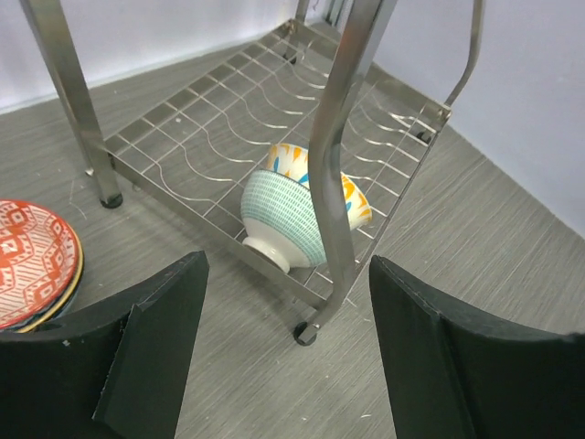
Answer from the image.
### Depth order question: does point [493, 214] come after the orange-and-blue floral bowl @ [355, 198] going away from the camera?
yep

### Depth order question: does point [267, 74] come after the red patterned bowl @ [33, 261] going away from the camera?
yep

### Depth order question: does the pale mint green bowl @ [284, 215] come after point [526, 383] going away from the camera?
yep

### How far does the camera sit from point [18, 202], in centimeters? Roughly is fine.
30 cm

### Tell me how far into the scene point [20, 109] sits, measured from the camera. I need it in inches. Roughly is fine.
17 in

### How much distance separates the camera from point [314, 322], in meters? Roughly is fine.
0.33 m

